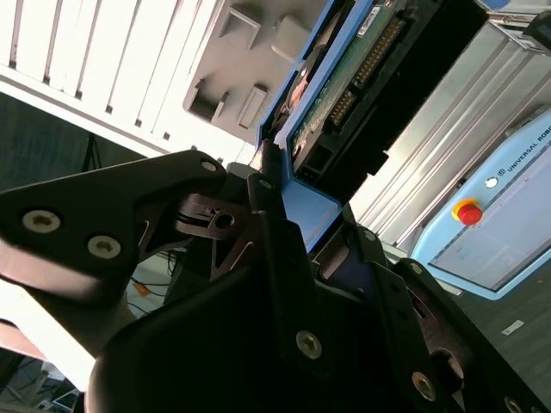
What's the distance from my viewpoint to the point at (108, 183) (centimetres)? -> 8.6 centimetres
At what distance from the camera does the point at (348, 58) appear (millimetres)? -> 133 millimetres
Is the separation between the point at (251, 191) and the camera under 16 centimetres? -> yes
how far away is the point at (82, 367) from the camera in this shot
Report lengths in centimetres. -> 6.5 centimetres
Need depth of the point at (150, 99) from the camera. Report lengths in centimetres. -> 44.0 centimetres
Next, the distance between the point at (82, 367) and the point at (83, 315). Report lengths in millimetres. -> 10 millimetres
